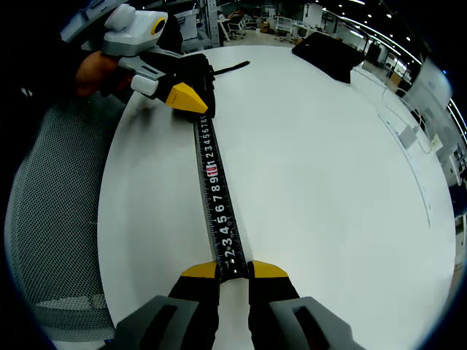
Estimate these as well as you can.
To pick up the black tape measure, how wide is it across? Answer in cm. Roughly is fine.

2

